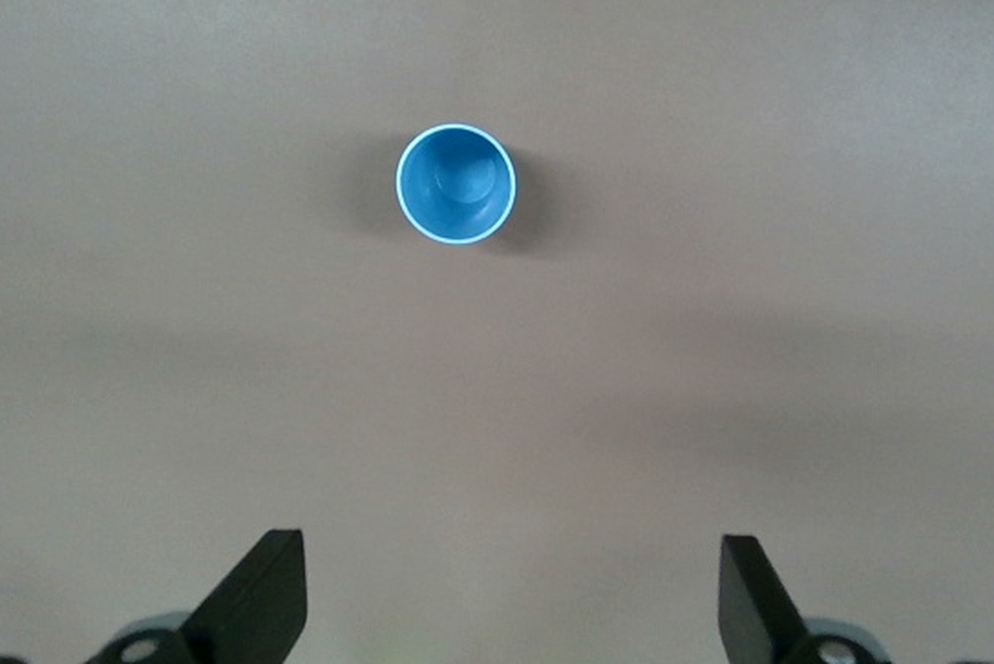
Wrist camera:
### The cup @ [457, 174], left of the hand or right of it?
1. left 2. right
1

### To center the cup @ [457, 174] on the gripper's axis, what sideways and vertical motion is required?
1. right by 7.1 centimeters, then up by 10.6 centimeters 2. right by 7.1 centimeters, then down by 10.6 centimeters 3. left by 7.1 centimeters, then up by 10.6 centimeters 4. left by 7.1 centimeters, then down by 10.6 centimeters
3

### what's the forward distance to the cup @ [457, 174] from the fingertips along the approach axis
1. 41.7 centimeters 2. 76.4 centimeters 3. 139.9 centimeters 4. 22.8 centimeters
1

